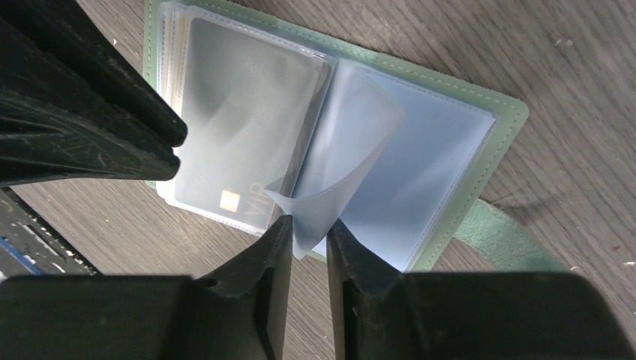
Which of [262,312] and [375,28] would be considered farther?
[375,28]

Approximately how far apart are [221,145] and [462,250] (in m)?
0.12

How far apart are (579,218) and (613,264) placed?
0.03 m

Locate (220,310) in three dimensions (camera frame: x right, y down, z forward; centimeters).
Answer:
(-1.3, 1.8, 4.6)

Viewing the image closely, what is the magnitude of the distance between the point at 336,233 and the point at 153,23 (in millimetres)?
127

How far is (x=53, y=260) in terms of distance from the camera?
0.888 feet

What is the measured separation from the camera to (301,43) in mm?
131

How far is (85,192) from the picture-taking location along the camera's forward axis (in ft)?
0.72

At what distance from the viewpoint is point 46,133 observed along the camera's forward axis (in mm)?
79

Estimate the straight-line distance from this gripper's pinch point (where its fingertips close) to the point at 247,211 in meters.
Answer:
0.03

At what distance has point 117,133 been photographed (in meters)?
0.08

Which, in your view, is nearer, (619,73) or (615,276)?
(619,73)

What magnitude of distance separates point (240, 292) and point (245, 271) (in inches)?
0.78

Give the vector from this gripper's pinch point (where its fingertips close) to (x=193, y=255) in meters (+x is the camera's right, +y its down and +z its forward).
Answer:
(-0.075, 0.029, 0.062)

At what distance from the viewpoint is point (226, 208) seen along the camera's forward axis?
0.16 meters

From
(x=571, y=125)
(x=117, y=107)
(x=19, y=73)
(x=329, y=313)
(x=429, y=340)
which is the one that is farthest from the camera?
(x=329, y=313)

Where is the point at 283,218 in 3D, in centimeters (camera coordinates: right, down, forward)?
(-1.4, 1.5, 14.2)

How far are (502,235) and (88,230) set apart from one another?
267 mm

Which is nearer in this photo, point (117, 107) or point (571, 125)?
point (117, 107)

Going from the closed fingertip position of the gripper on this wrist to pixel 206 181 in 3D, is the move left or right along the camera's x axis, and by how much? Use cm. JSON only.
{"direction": "left", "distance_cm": 4.7}

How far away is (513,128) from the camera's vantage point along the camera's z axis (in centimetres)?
12.1

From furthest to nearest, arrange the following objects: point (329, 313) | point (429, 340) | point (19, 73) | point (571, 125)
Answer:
point (329, 313) > point (571, 125) > point (19, 73) > point (429, 340)

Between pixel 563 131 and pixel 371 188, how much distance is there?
0.07 metres

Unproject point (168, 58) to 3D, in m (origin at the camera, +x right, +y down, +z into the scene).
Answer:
(-0.068, -0.058, 0.150)

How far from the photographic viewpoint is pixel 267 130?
13.4 centimetres

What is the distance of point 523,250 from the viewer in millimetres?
141

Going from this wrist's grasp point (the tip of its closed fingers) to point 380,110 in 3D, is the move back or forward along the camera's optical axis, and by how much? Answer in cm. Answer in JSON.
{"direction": "back", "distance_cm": 2.0}
